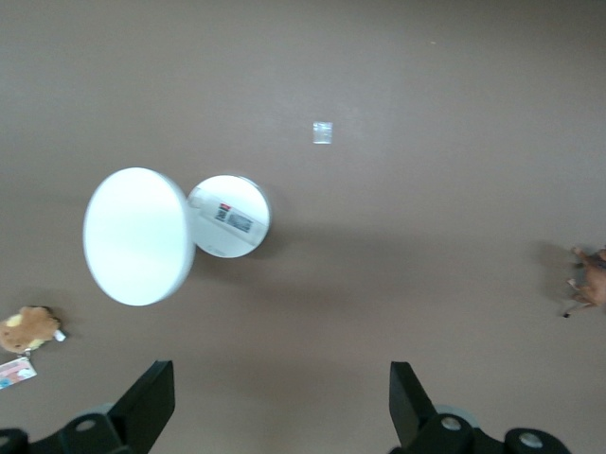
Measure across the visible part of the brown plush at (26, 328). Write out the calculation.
Actual span ≈ 5.7 cm
Endpoints: (18, 315), (38, 347)
Span in the image = √((38 - 18)² + (347 - 315)²) = 38 px
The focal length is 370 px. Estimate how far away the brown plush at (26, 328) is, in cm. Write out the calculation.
Distance from the camera = focal length · actual span / span in the image = 370 · 5.7 / 38 = 55.5 cm
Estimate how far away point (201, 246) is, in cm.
52.2
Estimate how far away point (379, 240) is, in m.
0.55
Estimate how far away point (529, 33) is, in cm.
49.5
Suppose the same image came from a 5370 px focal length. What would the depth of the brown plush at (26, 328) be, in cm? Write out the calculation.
Distance from the camera = focal length · actual span / span in the image = 5370 · 5.7 / 38 = 805.5 cm
